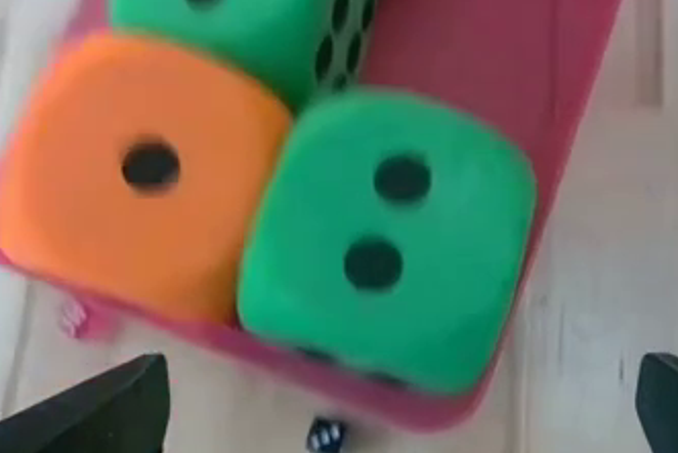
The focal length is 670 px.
(1) The orange die at pixel (148, 175): how wide?
A) 2.9 inches B) 6.0 inches C) 12.0 inches
Solution: A
(2) How far do you reckon the green die at pixel (384, 238) is from the pink tray at pixel (586, 11)?
A) 9.9 inches B) 6.6 inches
Solution: B
(3) Between the green die at pixel (384, 238) and the pink tray at pixel (586, 11), which is nearer the lens?
A) the pink tray B) the green die
Solution: B
(4) Depth estimate for the orange die at pixel (148, 175), please.
A) 30.5 inches B) 8.0 inches C) 4.1 inches D) 15.6 inches
Solution: B
